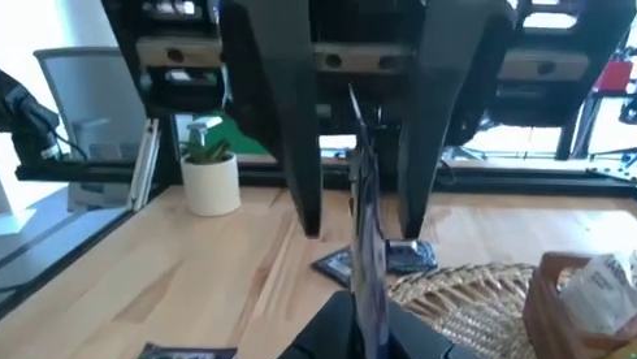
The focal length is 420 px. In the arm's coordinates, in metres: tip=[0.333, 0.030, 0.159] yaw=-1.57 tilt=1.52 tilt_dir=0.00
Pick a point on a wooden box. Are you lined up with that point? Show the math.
Wooden box: at (570, 349)
Going straight down, the gripper lands: below the image
Error right in the image ≈ 0.145 m
Error up in the image ≈ 0.125 m
Image right, in the arm's axes = (cos(yaw), sin(yaw)) = (cos(-1.57), sin(-1.57)) = (0.001, -1.000)
Image up, in the arm's axes = (-sin(yaw), cos(yaw)) = (1.000, 0.001)
Move = error right * image right + error up * image up = 0.145 * (0.001, -1.000) + 0.125 * (1.000, 0.001) = (0.125, -0.145) m
Target = tip + move = (0.333, 0.030) + (0.125, -0.145) = (0.458, -0.115) m
Distance to move = sqrt(0.125^2 + (-0.145)^2) = 0.191 m
Lined up (within 0.02 m)? 0.191 >= 0.02, so no
